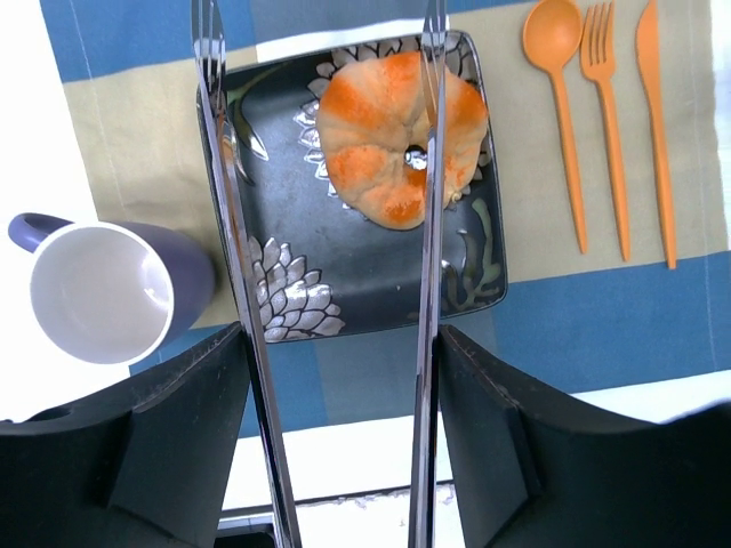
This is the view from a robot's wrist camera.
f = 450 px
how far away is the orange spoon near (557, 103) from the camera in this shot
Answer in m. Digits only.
0.313
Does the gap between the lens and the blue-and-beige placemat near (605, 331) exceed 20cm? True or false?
true
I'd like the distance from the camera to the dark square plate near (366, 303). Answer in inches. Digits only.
12.9
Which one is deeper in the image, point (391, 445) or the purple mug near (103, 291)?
point (391, 445)
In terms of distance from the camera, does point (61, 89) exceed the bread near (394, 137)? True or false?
true
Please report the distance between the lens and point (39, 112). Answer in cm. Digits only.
32.5
